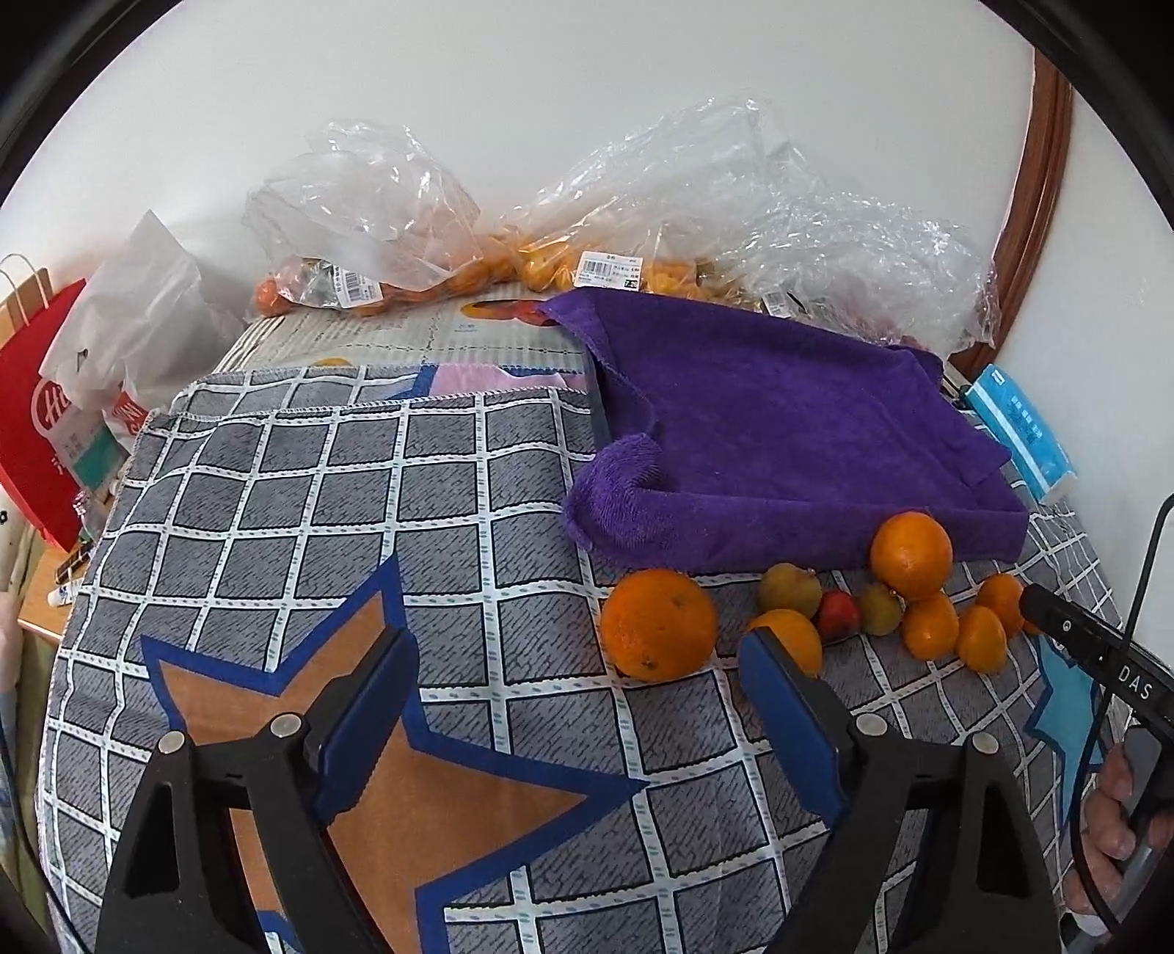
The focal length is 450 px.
Camera's view: is leftward or rightward the way to push the small red fruit at (x=837, y=617) so it ends up touching the large orange at (x=658, y=621)?
Leftward
Would a gripper moving from the small red fruit at (x=837, y=617) to the large orange at (x=658, y=621) need to go leftward in the frame?
Yes
